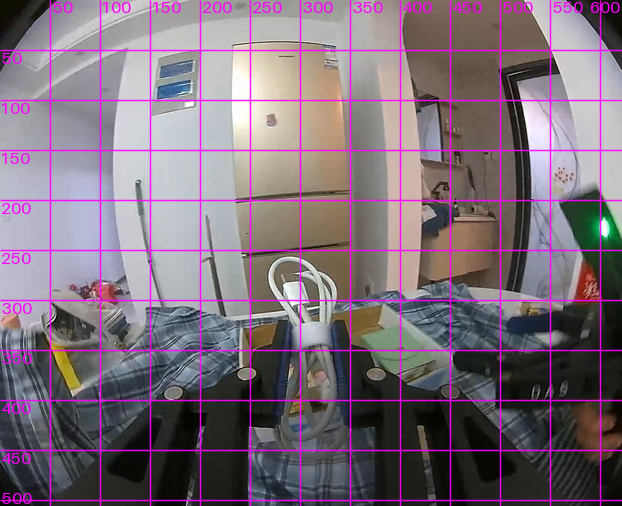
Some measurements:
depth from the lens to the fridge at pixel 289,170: 3.4 feet
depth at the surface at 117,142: 3.9 feet
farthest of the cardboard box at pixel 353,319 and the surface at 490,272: The surface at 490,272
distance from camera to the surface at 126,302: 7.3 feet
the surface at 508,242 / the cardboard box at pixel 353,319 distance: 6.3 feet
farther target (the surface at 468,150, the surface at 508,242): The surface at 468,150
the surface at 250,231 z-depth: 3.5 feet
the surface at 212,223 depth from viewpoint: 4.9 feet
